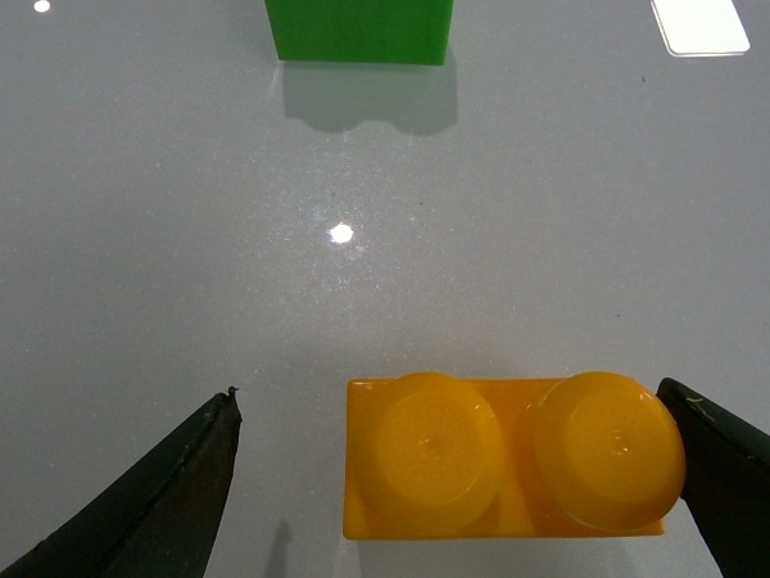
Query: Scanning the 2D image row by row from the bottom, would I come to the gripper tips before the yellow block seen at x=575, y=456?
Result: no
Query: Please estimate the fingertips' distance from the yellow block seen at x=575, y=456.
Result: roughly 3.0 cm
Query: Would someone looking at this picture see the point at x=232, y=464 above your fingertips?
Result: no
